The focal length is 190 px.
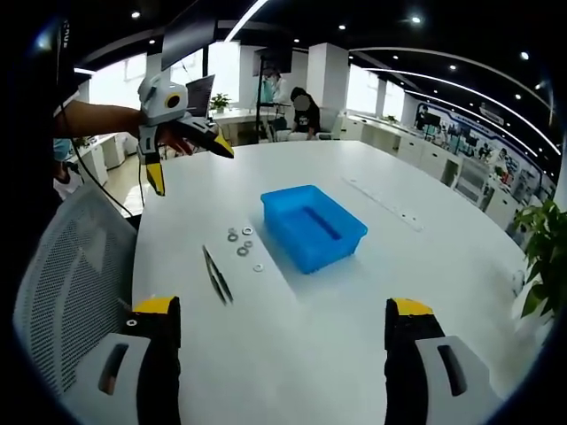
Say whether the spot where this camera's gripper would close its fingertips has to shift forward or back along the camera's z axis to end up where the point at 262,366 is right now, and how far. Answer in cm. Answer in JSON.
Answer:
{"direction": "forward", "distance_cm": 3.0}

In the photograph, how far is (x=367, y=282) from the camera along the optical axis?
25.8cm

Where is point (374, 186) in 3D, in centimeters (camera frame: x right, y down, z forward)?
(28.2, -9.5, 54.1)

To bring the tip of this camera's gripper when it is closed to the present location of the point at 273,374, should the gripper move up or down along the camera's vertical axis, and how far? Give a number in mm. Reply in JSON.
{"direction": "down", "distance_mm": 109}

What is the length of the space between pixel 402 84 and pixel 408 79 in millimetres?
470

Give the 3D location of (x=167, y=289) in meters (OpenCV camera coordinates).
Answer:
(-0.170, 0.107, 0.219)

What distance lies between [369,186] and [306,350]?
1.646 feet

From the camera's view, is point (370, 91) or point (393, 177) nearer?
point (393, 177)

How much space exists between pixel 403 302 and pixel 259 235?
27.1 cm

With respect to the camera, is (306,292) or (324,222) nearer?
(306,292)

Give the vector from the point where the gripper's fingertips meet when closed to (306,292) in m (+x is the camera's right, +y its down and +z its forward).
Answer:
(0.026, 0.043, 0.118)

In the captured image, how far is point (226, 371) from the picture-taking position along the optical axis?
0.474 ft

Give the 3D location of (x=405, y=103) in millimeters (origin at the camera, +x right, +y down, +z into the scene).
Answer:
(3929, -3714, 4361)

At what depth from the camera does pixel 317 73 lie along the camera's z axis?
3.325m

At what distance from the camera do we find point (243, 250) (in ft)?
0.985

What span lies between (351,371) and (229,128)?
3.112 meters

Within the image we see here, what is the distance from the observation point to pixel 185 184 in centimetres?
47.9

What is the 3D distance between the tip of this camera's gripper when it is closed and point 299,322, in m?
0.107

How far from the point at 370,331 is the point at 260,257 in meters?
0.198

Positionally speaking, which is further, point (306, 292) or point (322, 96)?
point (322, 96)

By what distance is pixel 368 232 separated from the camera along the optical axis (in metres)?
0.357

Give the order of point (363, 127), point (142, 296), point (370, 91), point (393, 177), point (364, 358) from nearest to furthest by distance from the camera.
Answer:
point (364, 358)
point (142, 296)
point (393, 177)
point (363, 127)
point (370, 91)

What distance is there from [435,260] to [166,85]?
0.579 meters

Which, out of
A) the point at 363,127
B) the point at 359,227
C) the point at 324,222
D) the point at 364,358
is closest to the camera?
the point at 364,358

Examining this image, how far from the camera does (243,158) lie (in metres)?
0.670

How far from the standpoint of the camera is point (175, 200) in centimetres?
41.0

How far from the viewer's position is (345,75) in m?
3.408
